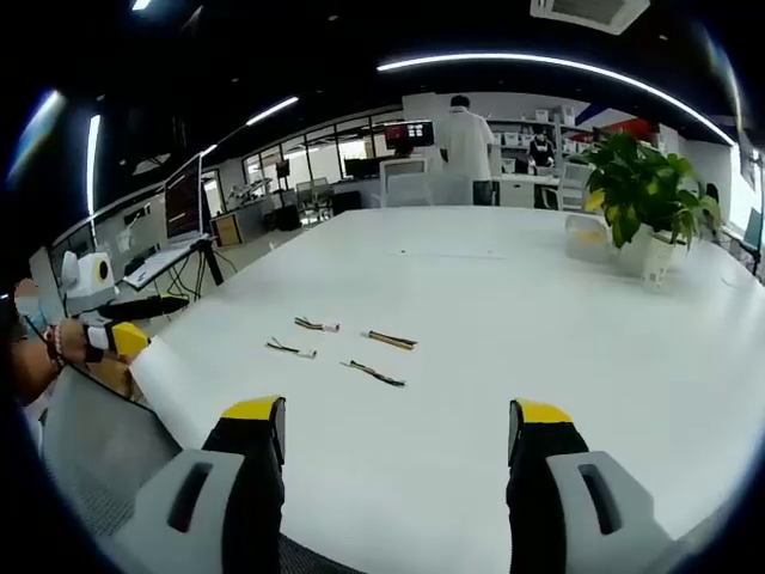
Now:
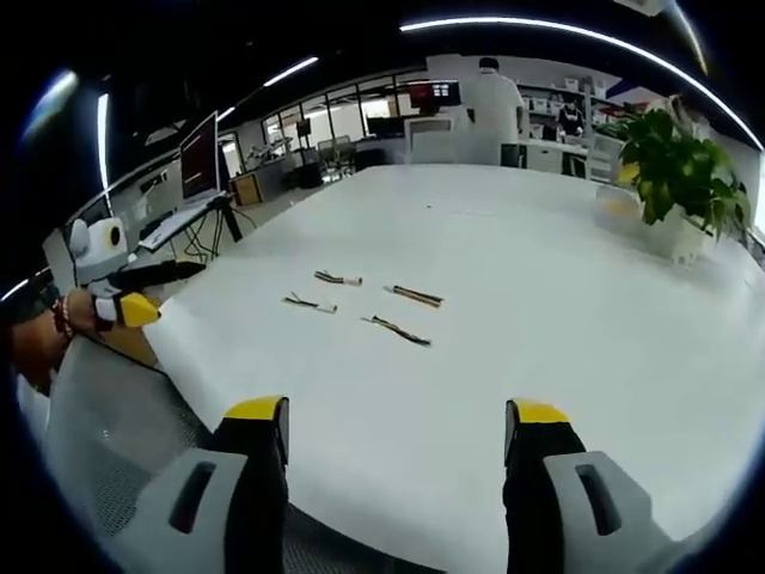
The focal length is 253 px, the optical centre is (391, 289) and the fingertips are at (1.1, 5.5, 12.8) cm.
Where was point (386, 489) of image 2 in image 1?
[375, 519]
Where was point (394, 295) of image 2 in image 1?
[370, 340]
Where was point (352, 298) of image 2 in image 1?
[330, 344]
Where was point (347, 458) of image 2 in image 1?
[335, 493]
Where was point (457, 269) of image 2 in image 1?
[429, 312]
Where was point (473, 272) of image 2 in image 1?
[445, 313]
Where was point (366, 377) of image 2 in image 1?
[346, 417]
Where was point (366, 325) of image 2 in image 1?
[344, 370]
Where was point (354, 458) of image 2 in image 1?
[342, 492]
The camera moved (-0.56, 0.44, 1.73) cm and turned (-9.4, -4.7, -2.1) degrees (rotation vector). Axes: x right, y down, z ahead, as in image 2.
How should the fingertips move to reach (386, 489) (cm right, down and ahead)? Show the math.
Same point in image 1: (375, 519)
Lens distortion: too large to triangulate
Depth by eye ≈ 14.6 cm
Right of the camera ≈ -0.4 cm
Down from the camera ≈ 15.0 cm
From the fingertips = (right, down, depth) - fingertips = (-0.4, 15.0, 14.6) - (1.1, 5.5, 12.8) = (-1.5, 9.5, 1.8) cm
Would the fingertips close on that exact spot? no
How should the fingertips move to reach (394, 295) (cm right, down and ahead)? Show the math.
Same point in image 1: (370, 340)
Lens distortion: small
Corrected for the turn = (370, 340) rotated by (9.4, 4.7, 2.1) degrees = (390, 297)
Shift in x = 390 - 394 = -4 px, too small to triangulate
Depth by eye ≈ 33.0 cm
Right of the camera = (x - centre x) · depth / focal length = (394 - 391) · 33.0 / 253 = 0.4 cm
Down from the camera = (y - centre y) · depth / focal length = (295 - 289) · 33.0 / 253 = 0.8 cm
From the fingertips = (right, down, depth) - fingertips = (0.4, 0.8, 33.0) - (1.1, 5.5, 12.8) = (-0.7, -4.7, 20.2) cm
Would the fingertips close on that exact spot? no
